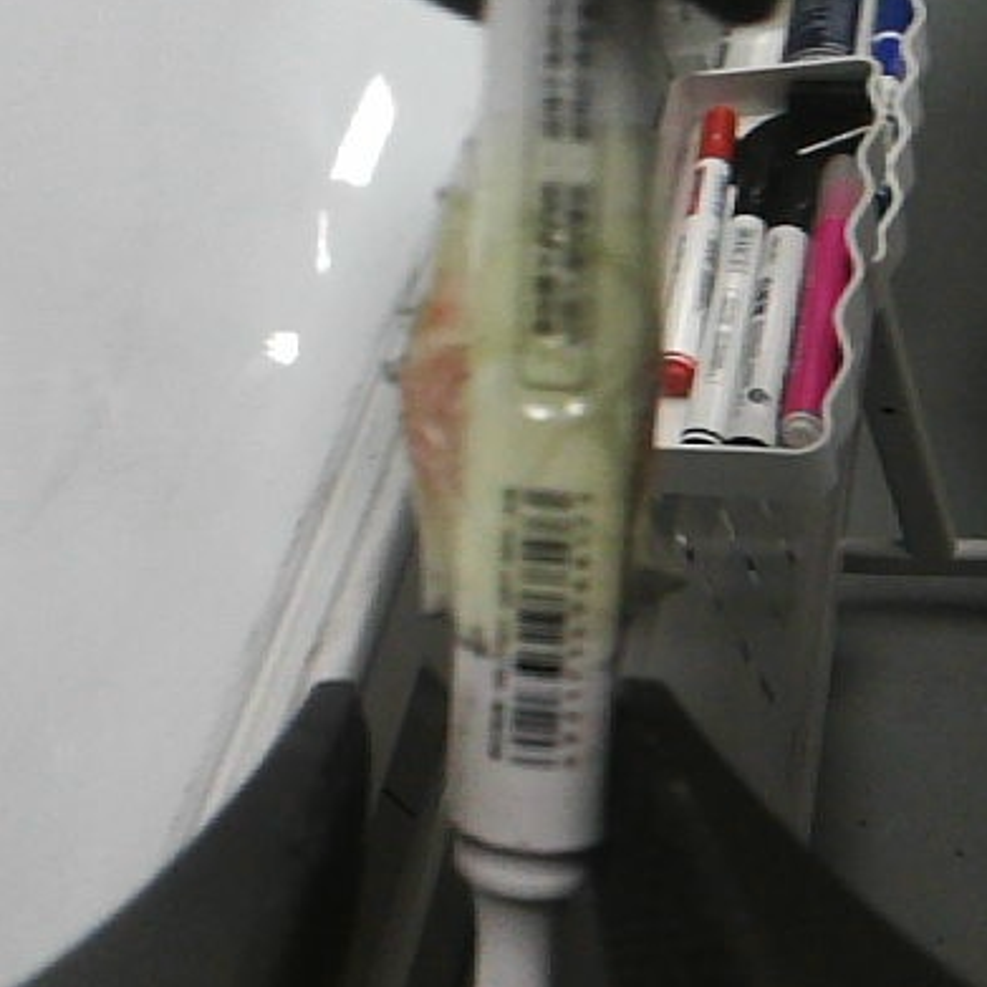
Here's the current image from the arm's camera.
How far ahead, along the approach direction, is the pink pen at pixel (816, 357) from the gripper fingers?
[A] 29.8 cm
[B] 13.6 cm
A
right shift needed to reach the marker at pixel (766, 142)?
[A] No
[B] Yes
B
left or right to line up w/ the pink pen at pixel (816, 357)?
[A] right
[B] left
A
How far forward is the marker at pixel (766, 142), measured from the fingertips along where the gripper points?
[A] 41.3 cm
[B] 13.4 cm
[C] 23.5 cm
A
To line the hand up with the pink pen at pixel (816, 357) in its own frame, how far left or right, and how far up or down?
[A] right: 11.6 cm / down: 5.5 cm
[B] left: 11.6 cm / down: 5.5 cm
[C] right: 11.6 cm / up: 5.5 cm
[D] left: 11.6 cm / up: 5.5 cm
A
